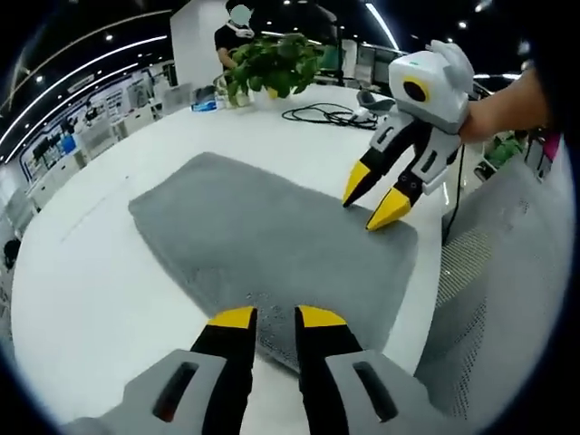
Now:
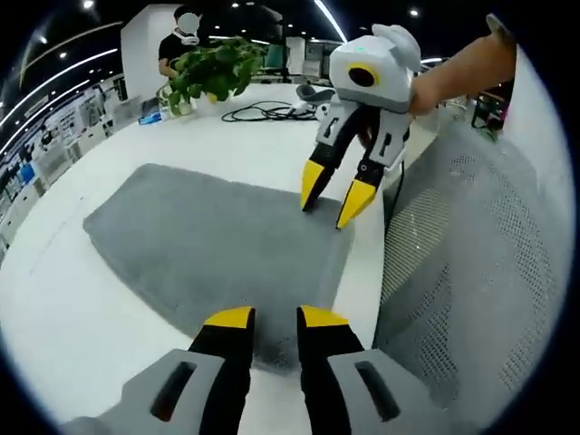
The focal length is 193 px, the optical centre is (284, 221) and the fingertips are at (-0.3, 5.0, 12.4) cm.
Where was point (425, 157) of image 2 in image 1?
[483, 190]
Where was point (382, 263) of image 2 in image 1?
[435, 289]
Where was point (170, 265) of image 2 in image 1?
[212, 255]
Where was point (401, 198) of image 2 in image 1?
[454, 226]
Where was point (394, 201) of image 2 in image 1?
[448, 229]
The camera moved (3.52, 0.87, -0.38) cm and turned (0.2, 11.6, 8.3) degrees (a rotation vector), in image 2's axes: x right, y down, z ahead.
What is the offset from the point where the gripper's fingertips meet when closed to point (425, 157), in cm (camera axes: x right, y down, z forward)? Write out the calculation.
Match in image 1: (483, 190)
Lens distortion: too large to triangulate
Depth by eye ≈ 20.4 cm
Right of the camera ≈ 19.6 cm
Down from the camera ≈ -8.9 cm
From the fingertips = (right, down, depth) − fingertips = (19.6, -8.9, 20.4) − (-0.3, 5.0, 12.4) = (19.9, -13.9, 8.0) cm
If I closed now, would that point be between the fingertips? no
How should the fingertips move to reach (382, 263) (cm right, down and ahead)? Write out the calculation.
Match in image 1: (435, 289)
Lens distortion: too large to triangulate
Depth by eye ≈ 18.7 cm
Right of the camera ≈ 10.7 cm
Down from the camera ≈ 4.6 cm
From the fingertips = (right, down, depth) − fingertips = (10.7, 4.6, 18.7) − (-0.3, 5.0, 12.4) = (11.0, -0.4, 6.3) cm
If I closed now, would that point be between the fingertips? no
